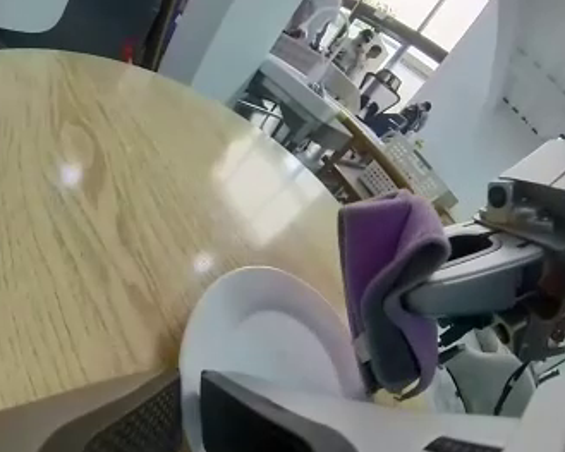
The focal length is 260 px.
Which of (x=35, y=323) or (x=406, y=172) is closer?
(x=35, y=323)

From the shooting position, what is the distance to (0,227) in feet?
0.245

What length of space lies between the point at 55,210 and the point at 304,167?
1.252ft

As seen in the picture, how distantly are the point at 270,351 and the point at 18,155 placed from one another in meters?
0.200

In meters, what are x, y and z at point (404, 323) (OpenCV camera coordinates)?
(0.081, 0.061, 0.165)

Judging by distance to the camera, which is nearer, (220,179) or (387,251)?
(387,251)

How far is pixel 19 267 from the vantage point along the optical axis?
7.4cm

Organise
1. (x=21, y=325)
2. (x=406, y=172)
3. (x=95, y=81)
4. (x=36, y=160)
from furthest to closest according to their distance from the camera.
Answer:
(x=406, y=172) > (x=95, y=81) > (x=36, y=160) > (x=21, y=325)

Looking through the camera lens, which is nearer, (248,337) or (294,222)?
(248,337)

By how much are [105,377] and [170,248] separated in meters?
0.084

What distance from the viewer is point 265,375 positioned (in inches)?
5.41

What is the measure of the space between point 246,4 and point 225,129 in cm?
50.7

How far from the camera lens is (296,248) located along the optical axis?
0.821ft

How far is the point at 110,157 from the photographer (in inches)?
6.24

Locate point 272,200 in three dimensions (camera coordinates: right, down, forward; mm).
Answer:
(-10, -28, 283)

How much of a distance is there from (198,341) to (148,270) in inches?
1.83

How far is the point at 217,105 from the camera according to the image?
39.0cm

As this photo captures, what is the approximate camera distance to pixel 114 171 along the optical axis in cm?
15.3

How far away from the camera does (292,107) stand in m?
0.747

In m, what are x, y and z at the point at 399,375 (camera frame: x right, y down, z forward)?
(0.089, 0.103, 0.174)

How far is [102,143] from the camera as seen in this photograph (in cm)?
16.2

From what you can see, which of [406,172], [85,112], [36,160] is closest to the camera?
[36,160]

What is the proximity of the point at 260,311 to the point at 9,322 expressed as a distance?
0.429 feet
